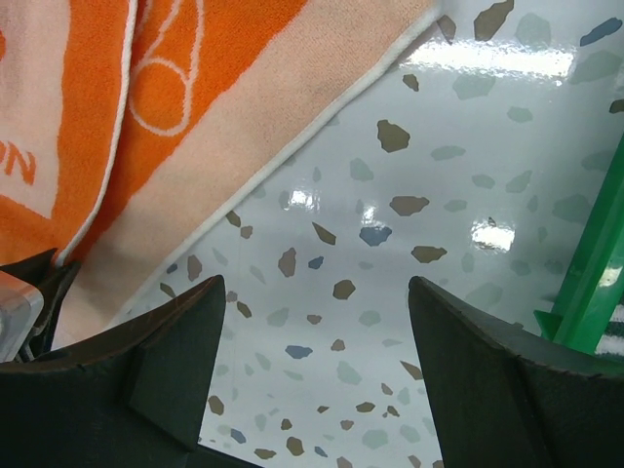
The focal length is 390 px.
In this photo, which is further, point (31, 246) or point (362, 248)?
point (31, 246)

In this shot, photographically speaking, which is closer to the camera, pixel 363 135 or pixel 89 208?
pixel 363 135

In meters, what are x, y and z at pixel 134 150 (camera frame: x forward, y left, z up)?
(0.246, 0.120, 0.058)

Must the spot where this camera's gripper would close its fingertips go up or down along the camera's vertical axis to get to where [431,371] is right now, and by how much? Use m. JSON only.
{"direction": "down", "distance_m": 0.024}

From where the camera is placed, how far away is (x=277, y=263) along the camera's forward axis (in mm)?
251

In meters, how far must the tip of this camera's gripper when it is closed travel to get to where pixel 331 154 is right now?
0.10

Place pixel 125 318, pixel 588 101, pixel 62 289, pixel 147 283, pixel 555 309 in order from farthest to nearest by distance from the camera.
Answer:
1. pixel 125 318
2. pixel 147 283
3. pixel 62 289
4. pixel 555 309
5. pixel 588 101

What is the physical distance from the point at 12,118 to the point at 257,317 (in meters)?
0.21

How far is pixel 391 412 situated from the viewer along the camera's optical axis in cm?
26.4

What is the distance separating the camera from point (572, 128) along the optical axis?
0.597ft

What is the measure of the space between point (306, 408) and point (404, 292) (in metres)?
0.12

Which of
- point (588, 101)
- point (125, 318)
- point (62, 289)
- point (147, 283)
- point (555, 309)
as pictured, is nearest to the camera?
point (588, 101)

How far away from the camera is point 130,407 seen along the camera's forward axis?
7.5cm

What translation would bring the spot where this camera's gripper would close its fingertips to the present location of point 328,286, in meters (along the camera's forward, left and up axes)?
(0.096, -0.007, -0.012)

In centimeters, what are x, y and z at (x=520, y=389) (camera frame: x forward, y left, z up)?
(6.8, -3.6, -2.7)

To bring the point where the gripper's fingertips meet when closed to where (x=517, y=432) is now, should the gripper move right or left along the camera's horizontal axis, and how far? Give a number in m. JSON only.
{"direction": "right", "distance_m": 0.037}

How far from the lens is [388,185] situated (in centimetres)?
21.5

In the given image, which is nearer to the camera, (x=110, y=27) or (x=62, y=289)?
(x=110, y=27)

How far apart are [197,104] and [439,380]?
197mm

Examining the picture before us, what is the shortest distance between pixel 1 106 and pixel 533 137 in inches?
12.98

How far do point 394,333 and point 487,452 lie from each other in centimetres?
16.3

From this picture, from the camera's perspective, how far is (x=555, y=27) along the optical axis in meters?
0.17

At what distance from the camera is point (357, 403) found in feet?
0.88

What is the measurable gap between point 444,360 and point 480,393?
0.077 feet

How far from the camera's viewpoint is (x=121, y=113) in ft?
0.76

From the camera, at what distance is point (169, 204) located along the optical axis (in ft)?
0.83

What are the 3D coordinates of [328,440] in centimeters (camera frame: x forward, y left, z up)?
(28.7, -0.6, -15.1)
